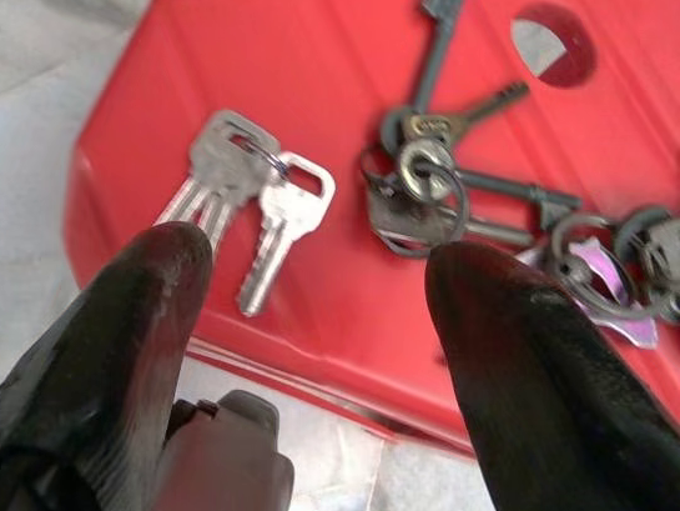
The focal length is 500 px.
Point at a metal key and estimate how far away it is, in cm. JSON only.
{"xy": [293, 210], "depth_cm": 14.7}
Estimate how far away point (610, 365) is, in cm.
6.0
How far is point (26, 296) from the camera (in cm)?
55.3
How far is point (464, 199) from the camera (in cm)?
14.5
